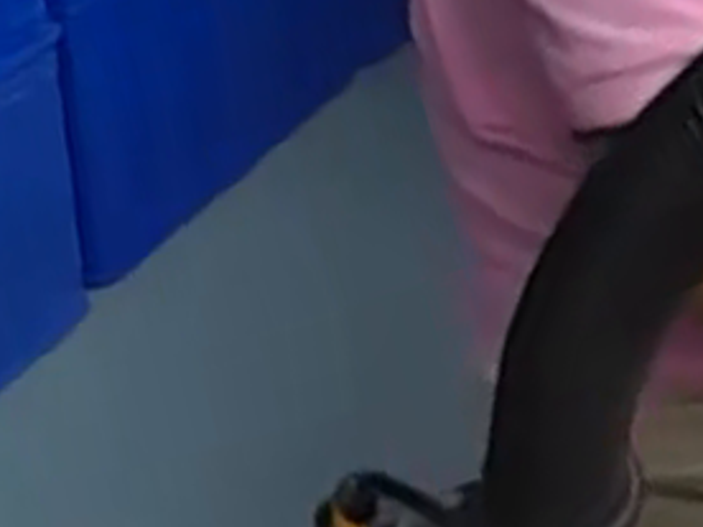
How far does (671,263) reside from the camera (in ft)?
1.105

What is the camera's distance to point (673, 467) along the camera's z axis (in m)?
0.907

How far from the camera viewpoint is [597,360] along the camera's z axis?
362 millimetres

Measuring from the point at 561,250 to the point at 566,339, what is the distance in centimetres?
2.1

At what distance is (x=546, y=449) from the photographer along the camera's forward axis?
1.252ft

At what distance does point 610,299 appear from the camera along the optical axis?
350mm

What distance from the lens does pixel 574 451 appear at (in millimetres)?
379

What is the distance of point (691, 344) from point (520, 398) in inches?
20.30

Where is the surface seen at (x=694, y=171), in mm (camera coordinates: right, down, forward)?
(58, -16, 317)

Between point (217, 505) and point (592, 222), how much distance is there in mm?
1450

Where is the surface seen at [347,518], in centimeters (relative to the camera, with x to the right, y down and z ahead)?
(-0.1, 5.7, 41.5)

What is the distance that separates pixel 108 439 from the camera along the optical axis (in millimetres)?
1796

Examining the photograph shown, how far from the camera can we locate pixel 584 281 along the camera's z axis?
13.87 inches

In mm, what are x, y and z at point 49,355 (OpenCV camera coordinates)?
(-301, 92, 1822)

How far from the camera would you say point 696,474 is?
90.2cm
